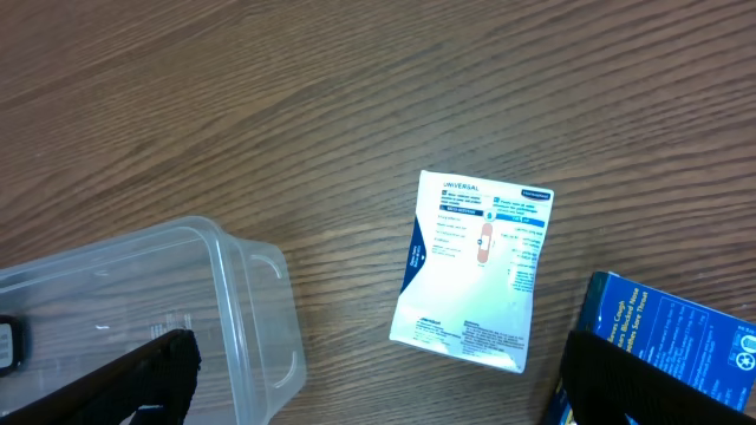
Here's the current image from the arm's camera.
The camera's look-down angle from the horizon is 76°.
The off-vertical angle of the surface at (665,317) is 85°.
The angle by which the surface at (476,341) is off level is 8°.
